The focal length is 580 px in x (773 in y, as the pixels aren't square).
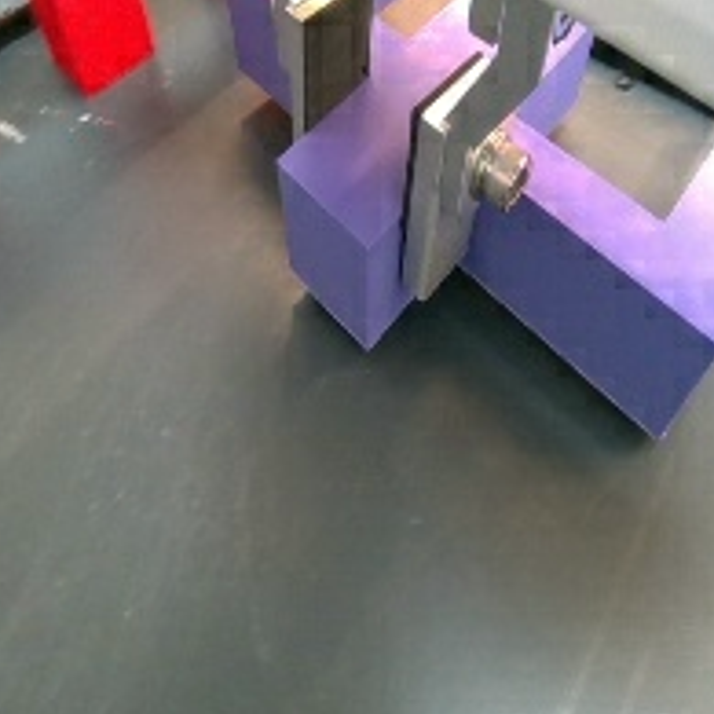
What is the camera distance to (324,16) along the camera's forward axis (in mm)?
135

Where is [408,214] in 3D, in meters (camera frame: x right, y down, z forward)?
(0.012, -0.026, 0.137)

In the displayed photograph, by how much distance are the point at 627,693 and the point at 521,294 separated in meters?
0.07

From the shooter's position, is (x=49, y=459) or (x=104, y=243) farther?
(x=104, y=243)

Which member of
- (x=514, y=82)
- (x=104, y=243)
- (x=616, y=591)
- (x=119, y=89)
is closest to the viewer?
(x=514, y=82)

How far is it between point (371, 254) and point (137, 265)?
7.7 centimetres

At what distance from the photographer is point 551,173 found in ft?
0.47

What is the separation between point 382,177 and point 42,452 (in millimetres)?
100

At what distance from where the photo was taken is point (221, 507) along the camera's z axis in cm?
13.5

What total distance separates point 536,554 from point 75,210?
15.6cm

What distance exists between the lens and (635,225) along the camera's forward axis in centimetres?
13.5

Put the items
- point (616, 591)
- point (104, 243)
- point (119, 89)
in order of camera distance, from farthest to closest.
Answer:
point (119, 89) > point (104, 243) > point (616, 591)

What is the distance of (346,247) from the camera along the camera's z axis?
0.14m

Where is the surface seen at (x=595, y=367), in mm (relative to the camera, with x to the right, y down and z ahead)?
(59, 2, 145)

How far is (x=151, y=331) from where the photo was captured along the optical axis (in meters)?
0.16

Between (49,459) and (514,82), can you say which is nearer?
(514,82)

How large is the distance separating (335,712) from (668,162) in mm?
161

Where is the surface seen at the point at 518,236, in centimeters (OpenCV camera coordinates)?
(4.1, -2.3, 14.6)

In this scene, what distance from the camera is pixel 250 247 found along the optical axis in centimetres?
17.1

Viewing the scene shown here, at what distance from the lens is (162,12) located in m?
0.23

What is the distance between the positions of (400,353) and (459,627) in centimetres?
5.4

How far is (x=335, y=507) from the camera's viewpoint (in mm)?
135
